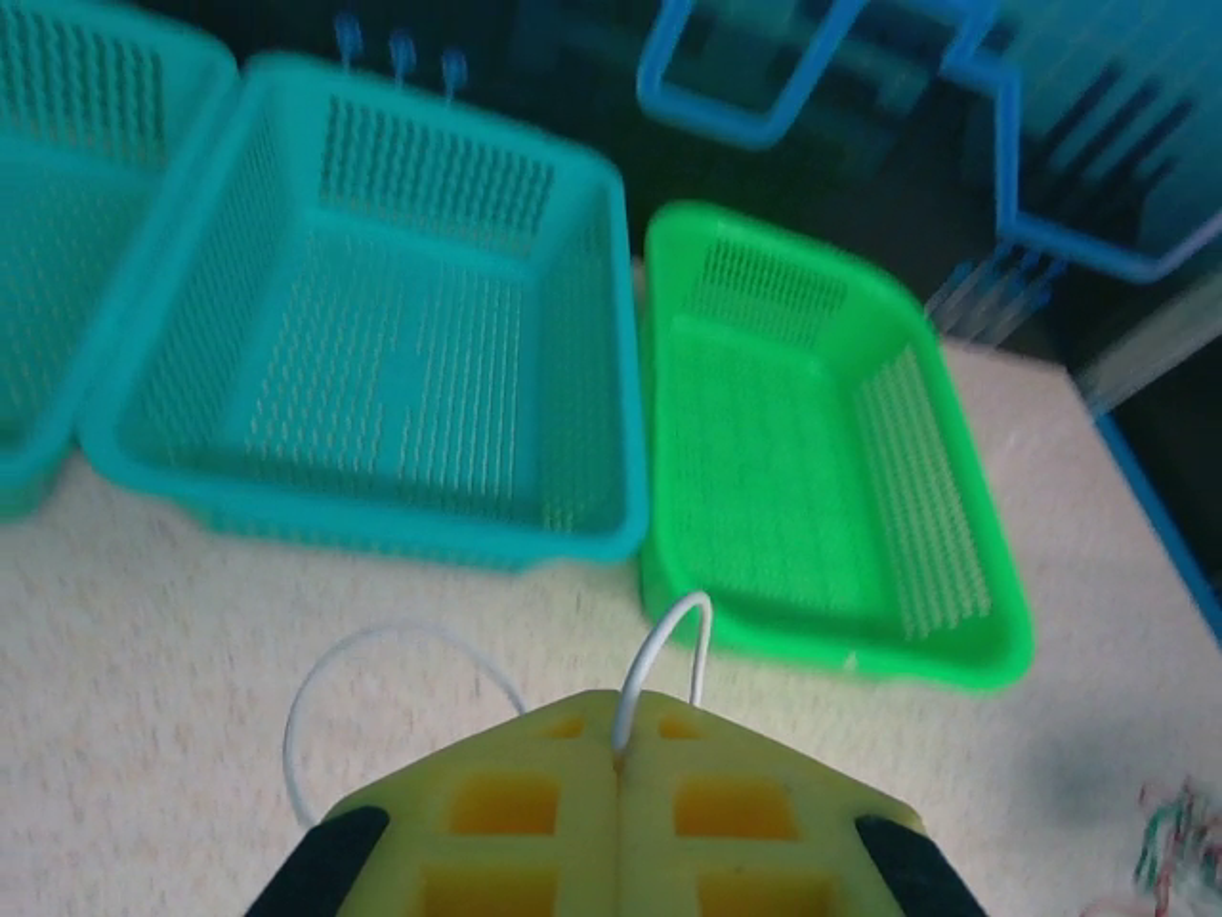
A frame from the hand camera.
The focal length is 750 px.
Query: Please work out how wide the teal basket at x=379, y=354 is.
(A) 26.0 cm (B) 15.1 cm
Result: A
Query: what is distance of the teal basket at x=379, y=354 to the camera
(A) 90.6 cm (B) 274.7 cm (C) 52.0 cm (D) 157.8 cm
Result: C
